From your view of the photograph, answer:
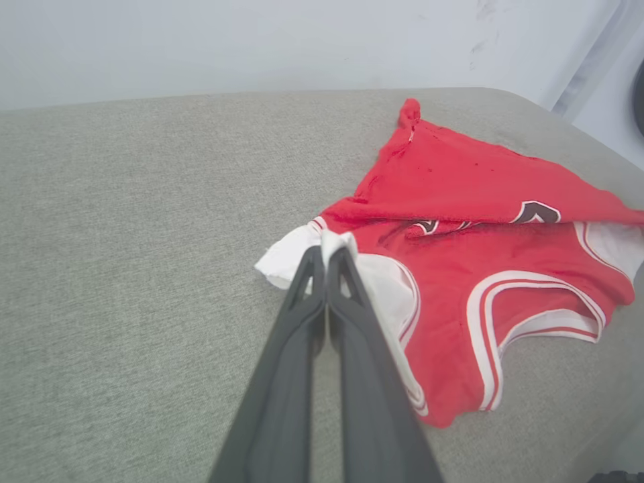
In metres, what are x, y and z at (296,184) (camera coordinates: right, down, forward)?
(-0.023, -0.052, 0.298)

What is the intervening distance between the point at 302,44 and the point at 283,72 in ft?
0.201

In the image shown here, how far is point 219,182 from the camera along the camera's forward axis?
0.287m

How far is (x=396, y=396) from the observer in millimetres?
59

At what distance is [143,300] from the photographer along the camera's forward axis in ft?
0.680

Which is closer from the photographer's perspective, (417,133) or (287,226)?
(287,226)

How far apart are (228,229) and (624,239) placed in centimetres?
39.3

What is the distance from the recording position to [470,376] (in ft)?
0.637

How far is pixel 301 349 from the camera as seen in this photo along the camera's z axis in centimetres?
6.8

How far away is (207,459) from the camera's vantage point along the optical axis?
0.166 meters

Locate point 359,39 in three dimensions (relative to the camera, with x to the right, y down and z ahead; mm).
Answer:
(75, -409, 642)

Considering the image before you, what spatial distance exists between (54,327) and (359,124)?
344 mm

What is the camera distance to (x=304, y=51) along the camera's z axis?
61.8 centimetres

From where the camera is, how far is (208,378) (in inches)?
7.33

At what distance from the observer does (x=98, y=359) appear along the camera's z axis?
18.3 cm

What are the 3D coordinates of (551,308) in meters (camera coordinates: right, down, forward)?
(0.177, 0.052, 0.242)

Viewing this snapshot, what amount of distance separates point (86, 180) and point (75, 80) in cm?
37.6

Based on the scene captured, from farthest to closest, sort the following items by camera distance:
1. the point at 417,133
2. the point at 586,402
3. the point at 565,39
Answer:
the point at 565,39 → the point at 417,133 → the point at 586,402

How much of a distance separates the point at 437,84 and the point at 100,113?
0.741m

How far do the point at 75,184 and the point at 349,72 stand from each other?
585 mm

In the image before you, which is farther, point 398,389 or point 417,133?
point 417,133

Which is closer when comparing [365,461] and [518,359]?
[365,461]

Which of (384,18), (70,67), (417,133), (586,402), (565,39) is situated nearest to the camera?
(586,402)
